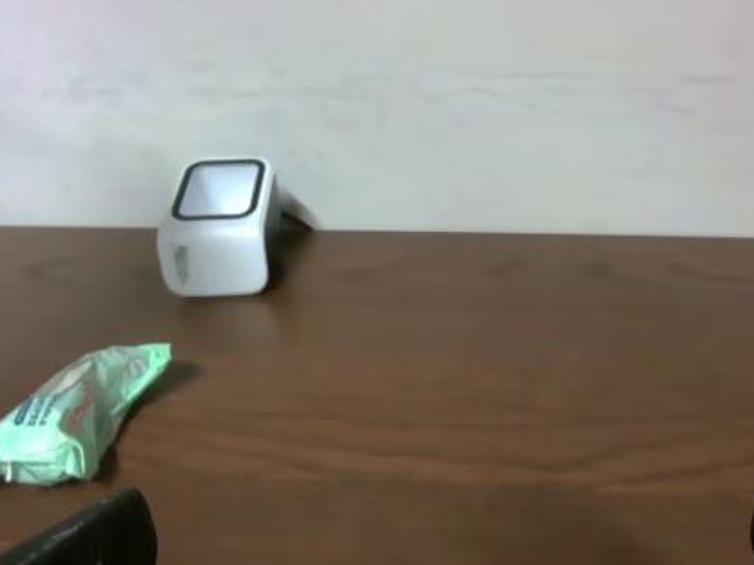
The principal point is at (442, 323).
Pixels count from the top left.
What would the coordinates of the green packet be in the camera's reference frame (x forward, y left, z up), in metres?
(0.302, 0.208, -0.066)
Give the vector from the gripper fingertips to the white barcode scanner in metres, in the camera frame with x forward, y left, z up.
(0.375, 0.178, 0.112)
